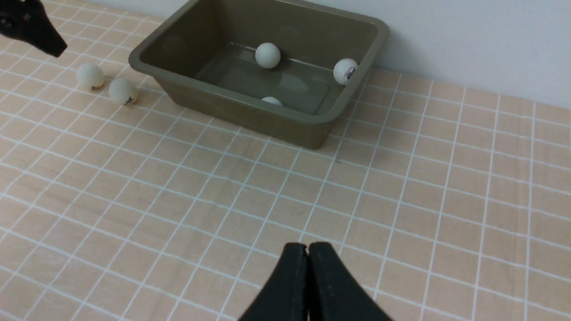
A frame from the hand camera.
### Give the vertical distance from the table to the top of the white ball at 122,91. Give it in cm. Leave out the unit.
3.9

